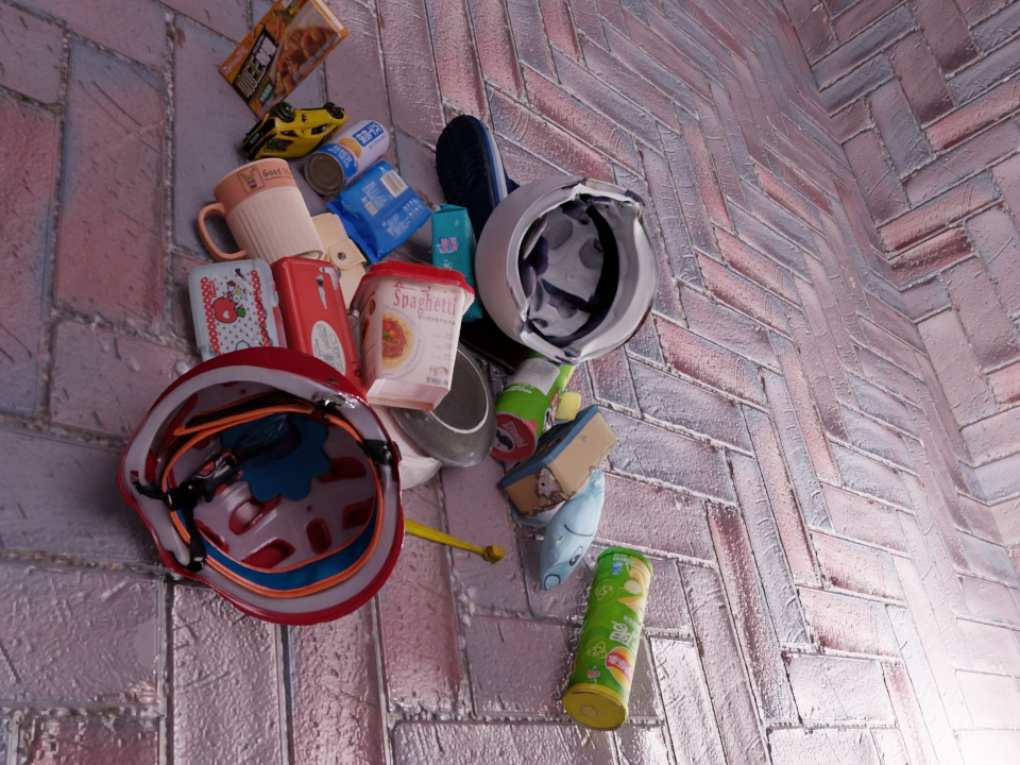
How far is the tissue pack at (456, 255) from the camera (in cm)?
121.3
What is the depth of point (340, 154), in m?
1.159
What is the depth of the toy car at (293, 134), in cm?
112.1
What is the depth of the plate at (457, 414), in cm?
107.1
